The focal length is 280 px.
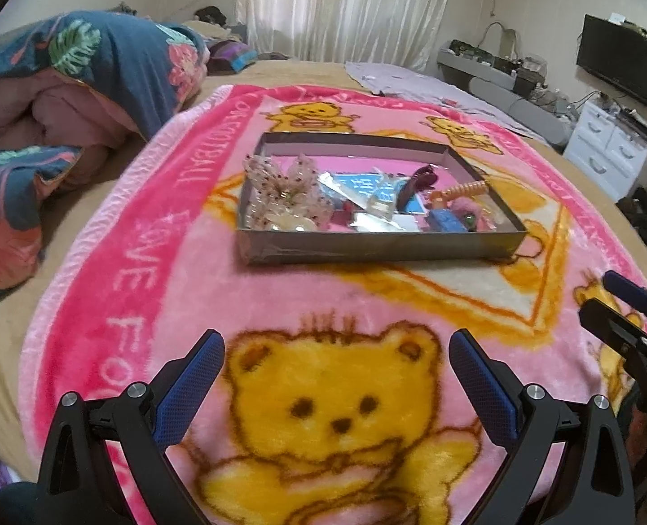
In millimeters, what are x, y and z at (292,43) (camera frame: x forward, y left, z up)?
(2006, 314, 2073)

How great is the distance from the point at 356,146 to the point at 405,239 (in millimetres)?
227

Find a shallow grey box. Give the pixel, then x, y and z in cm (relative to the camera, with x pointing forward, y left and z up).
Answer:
(380, 243), at (23.3, -4.9, 1.6)

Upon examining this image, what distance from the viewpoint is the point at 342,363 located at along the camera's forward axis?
17.8 centimetres

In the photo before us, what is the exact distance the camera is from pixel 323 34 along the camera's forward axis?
194.7 cm

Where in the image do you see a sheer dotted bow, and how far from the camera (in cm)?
(282,187), 26.9 cm

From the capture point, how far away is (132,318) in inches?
7.38

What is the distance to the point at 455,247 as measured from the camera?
0.247 metres

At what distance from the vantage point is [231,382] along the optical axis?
0.529 ft

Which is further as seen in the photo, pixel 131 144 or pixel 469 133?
pixel 469 133

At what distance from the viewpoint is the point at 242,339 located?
7.27 inches

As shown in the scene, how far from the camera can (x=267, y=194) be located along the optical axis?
262 millimetres

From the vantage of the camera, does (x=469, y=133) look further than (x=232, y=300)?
Yes

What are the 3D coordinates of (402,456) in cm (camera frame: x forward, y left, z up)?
(13.3, -4.7, -11.9)

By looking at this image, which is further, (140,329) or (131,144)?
(131,144)

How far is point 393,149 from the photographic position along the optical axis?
0.402 metres

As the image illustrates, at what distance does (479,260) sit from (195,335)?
281mm

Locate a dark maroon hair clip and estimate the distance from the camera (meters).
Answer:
(419, 183), 0.335 meters

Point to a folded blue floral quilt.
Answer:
(66, 89)

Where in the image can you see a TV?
[623, 68]

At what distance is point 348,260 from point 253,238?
85 millimetres

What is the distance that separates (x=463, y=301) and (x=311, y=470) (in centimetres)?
18.4

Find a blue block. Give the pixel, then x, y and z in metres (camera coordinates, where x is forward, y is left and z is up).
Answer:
(446, 220), at (0.265, -0.127, 0.044)
